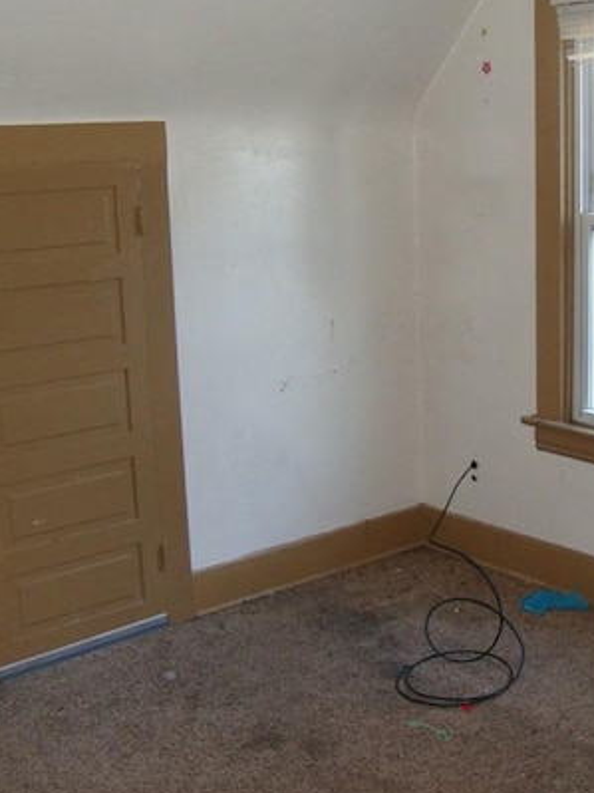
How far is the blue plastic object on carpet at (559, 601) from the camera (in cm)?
389.8
